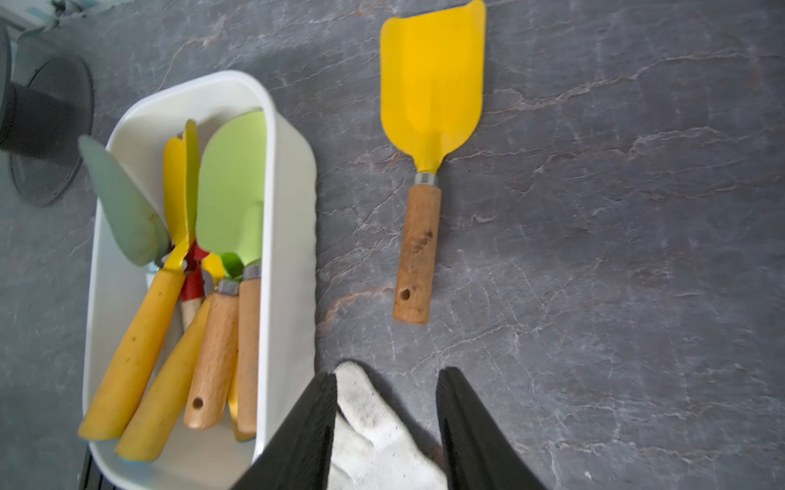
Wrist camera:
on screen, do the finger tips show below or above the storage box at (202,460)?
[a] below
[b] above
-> [b]
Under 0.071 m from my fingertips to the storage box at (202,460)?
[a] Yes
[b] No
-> [b]
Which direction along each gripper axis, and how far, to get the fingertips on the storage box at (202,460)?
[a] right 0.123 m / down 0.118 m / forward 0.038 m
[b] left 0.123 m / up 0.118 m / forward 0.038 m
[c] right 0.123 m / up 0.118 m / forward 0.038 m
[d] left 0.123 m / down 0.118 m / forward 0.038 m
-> [d]
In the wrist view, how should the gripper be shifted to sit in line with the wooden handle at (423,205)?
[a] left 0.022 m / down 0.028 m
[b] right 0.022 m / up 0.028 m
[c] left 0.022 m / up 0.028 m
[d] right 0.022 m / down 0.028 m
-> [b]
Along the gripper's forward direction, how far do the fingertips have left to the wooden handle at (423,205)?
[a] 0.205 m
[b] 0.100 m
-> [b]
